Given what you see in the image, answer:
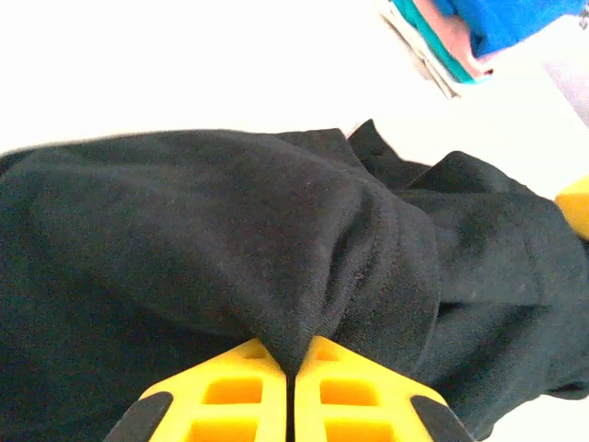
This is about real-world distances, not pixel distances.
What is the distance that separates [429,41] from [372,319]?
0.372 m

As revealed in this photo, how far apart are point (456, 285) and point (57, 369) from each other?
0.151m

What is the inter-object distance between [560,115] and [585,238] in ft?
1.376

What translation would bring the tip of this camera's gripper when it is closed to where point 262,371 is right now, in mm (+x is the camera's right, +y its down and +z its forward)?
(-6, -5, -22)

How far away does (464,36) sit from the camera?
13.24 inches

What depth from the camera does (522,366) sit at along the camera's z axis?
0.433 ft

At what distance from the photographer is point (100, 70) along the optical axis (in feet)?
0.780

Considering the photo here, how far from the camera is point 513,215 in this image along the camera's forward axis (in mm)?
145

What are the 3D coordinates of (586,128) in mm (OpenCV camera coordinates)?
(427, -137, 513)

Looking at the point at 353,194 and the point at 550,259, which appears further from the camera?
the point at 550,259

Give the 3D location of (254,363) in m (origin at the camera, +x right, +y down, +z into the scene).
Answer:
(-0.007, 0.029, 0.075)

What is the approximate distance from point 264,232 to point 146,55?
0.218 meters

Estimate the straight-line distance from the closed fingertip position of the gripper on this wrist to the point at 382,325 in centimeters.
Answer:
2.6

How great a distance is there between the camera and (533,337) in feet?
0.440

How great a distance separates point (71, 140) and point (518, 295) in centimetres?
24.2

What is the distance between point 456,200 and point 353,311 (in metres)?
0.089

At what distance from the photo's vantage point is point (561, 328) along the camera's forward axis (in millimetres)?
144

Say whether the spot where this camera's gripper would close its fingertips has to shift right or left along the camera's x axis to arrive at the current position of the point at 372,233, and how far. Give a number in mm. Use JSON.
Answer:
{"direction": "right", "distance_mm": 23}

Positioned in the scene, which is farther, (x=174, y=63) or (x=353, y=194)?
(x=174, y=63)

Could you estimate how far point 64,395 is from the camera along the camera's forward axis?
0.136 meters

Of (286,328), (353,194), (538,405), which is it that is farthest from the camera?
(538,405)

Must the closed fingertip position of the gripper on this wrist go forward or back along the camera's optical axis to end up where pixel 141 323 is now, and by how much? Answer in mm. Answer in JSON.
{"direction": "forward", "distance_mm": 31}

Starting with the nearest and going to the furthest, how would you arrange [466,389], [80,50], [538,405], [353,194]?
[353,194] < [466,389] < [80,50] < [538,405]

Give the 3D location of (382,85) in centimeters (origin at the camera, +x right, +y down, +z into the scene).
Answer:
(9.2, -13.6, 35.4)

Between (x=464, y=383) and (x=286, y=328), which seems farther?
(x=464, y=383)

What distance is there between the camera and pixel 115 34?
9.91 inches

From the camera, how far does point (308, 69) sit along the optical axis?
0.319 meters
